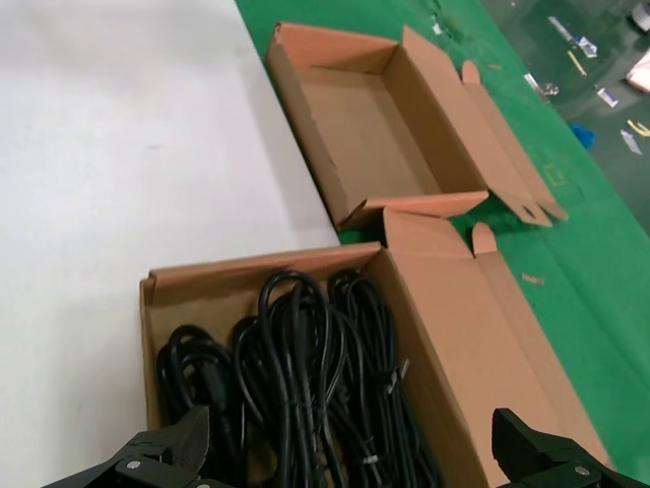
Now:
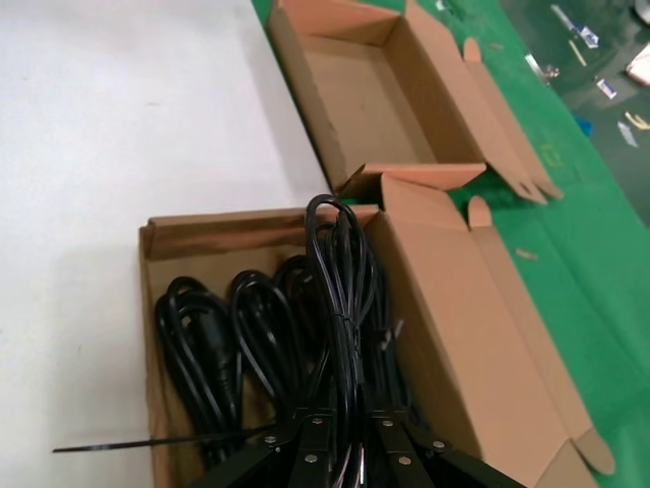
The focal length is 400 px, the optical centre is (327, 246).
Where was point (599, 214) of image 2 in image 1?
[606, 232]
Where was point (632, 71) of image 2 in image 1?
[632, 79]
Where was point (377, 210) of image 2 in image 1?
[379, 248]
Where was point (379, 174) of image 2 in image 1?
[381, 208]
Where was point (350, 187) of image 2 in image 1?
[353, 221]
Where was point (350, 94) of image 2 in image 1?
[350, 124]
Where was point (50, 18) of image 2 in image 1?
[53, 67]
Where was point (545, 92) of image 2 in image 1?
[546, 110]
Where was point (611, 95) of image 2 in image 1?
[613, 103]
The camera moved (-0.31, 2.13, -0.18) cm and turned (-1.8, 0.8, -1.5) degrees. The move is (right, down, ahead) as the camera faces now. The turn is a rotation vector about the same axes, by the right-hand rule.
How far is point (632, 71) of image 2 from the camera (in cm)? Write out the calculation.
Same point in image 1: (632, 79)
Lens distortion: small
Corrected for the turn = (632, 79) rotated by (1.8, -0.8, 1.5) degrees = (632, 74)
Parallax in y = 74 - 71 = 3 px, too small to triangulate
Estimated depth: about 319.3 cm
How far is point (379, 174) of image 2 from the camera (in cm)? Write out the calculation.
Same point in image 1: (381, 208)
Lens distortion: small
Corrected for the turn = (381, 208) rotated by (1.8, -0.8, 1.5) degrees = (377, 197)
Parallax in y = 197 - 174 = 23 px
Pixels from centre = 197 - 246 = -49 px
Depth = (focal length * move down - pixels from centre * move ahead) / parallax = (400 * 2.13 - (-49) * (-0.18)) / 23 = (852 - 8.82) / 23 = 843.18 / 23 = 36.7 cm
